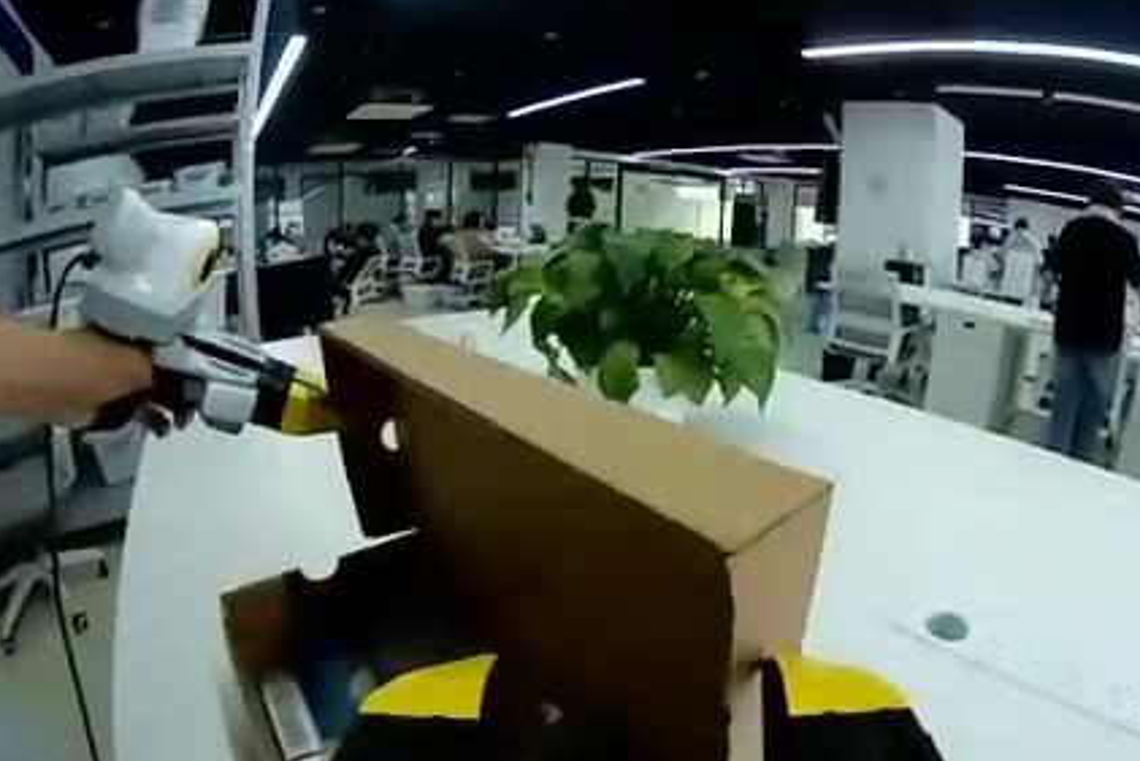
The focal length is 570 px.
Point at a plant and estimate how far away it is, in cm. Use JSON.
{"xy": [667, 301], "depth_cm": 62.9}
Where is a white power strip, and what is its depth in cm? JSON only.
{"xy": [1041, 672], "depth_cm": 33.5}
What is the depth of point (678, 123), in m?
5.628
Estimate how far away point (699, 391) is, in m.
0.666
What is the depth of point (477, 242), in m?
5.476
